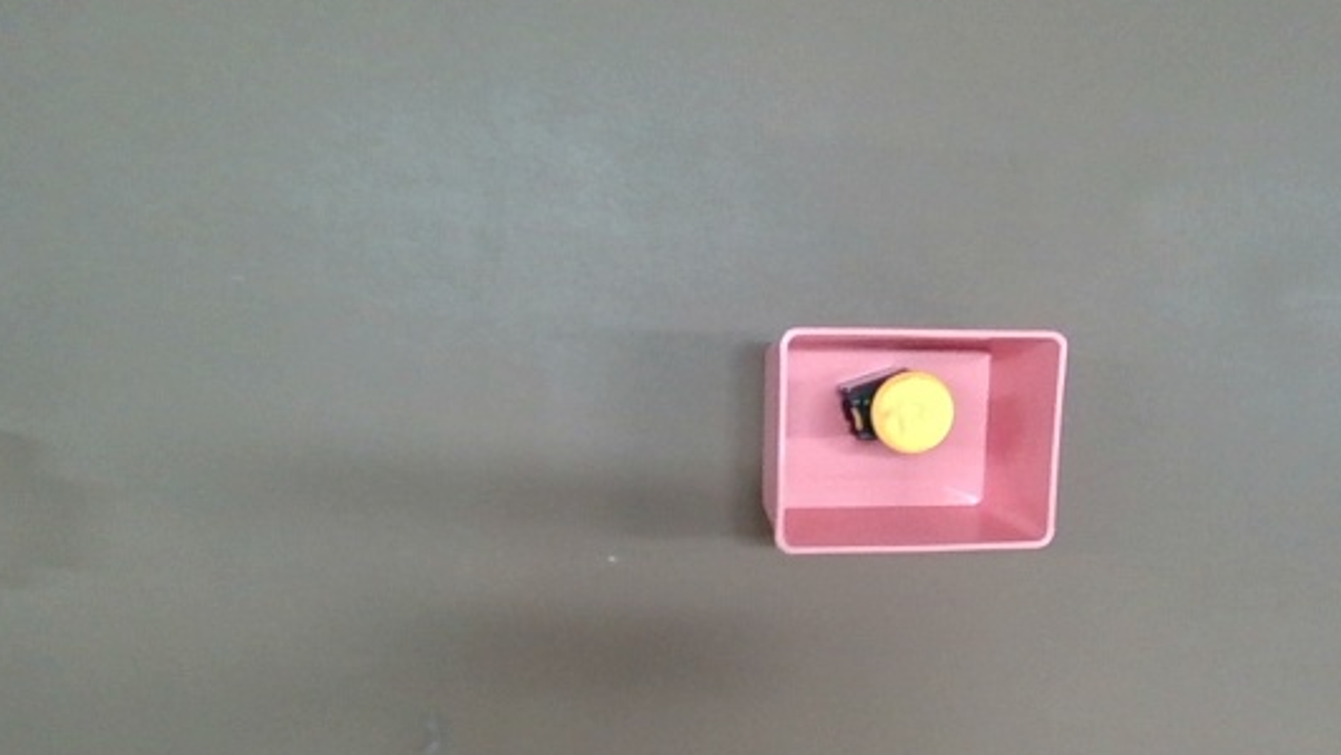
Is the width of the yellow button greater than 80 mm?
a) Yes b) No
b
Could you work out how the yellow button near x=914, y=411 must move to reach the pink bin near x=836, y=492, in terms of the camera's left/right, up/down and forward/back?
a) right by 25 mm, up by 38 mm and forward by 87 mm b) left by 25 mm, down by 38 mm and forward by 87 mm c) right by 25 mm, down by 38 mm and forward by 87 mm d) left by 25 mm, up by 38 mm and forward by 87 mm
b
